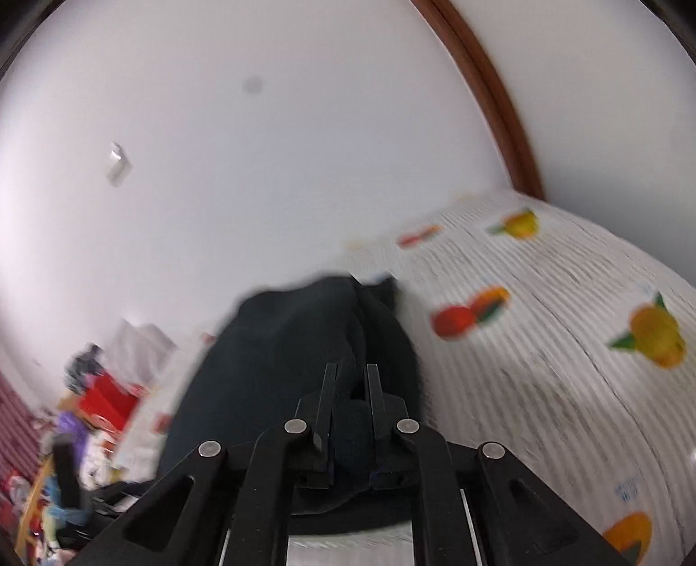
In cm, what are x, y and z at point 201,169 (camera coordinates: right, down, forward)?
(-31.6, -24.9, 51.0)

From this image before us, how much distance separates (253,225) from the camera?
0.550m

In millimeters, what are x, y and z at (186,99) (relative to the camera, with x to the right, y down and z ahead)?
(-352, -410, 441)

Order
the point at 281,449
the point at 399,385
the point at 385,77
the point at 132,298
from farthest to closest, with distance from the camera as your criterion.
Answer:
the point at 132,298
the point at 385,77
the point at 399,385
the point at 281,449

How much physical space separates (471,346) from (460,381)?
36 millimetres

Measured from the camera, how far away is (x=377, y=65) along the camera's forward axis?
423 millimetres

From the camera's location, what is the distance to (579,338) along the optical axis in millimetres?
153

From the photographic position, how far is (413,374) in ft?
0.645

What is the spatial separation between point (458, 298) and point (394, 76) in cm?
44.6

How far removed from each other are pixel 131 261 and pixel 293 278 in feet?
1.563

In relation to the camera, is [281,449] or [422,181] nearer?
[281,449]

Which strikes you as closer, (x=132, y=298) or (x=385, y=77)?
(x=385, y=77)

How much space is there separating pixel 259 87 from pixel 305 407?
591 mm

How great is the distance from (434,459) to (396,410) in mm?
28

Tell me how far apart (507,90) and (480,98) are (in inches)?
2.40

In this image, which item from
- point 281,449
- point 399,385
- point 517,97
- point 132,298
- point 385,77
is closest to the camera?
point 281,449

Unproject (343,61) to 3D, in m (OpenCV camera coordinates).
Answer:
(-0.011, -0.437, 0.423)

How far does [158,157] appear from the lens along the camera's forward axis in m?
0.493

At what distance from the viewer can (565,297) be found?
0.192m

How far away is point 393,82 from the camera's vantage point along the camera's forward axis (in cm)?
43.5

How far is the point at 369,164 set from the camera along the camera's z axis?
498 mm

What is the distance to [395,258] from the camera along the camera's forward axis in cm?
43.0
